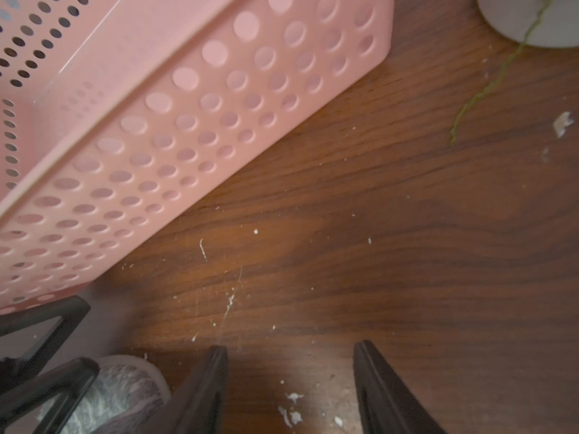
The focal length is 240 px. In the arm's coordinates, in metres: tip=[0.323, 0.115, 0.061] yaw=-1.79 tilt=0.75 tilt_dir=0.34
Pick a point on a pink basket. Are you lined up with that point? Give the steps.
Pink basket: at (113, 103)
Going straight down, the gripper lands at: (316, 326)
Error right in the picture ≈ -0.047 m
Error up in the picture ≈ 0.087 m
Picture right, in the arm's axes = (cos(yaw), sin(yaw)) = (cos(-1.79), sin(-1.79)) = (-0.217, -0.976)
Picture up, in the arm's axes = (-sin(yaw), cos(yaw)) = (0.976, -0.217)
Move = error right · picture right + error up · picture up = -0.047 · (-0.217, -0.976) + 0.087 · (0.976, -0.217) = (0.095, 0.027) m
Target = tip + move = (0.323, 0.115) + (0.095, 0.027) = (0.418, 0.142) m
Length of the move = √(0.095² + 0.027²) = 0.099 m
Lined up (within 0.02 m)? 0.099 ≥ 0.02, so no
